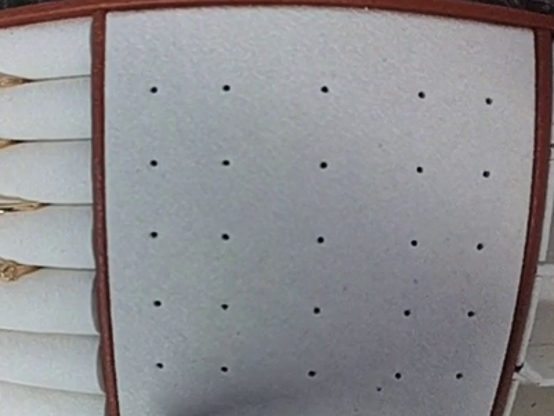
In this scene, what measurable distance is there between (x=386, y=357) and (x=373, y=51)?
2.41 inches

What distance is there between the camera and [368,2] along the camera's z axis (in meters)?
0.084

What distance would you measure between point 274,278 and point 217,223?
0.61 inches

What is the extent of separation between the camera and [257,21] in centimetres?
8.6

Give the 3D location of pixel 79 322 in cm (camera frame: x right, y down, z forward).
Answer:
(-4.3, 2.5, 9.5)

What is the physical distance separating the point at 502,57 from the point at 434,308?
2.07 inches

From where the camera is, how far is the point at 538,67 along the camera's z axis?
3.37 inches

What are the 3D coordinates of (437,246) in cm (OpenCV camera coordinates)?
(3.2, 0.7, 9.1)

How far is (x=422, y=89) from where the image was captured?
0.087m

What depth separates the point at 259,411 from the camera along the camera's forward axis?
97 millimetres

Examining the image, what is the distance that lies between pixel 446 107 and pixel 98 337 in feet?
0.287

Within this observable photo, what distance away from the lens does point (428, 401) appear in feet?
0.314

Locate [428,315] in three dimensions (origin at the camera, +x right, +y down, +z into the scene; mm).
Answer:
(32, 22, 93)

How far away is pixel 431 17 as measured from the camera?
0.085 meters

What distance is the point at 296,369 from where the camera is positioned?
0.095 metres

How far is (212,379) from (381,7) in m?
0.083

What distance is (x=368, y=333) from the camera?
9.4cm

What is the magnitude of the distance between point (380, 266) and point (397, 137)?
2.5cm
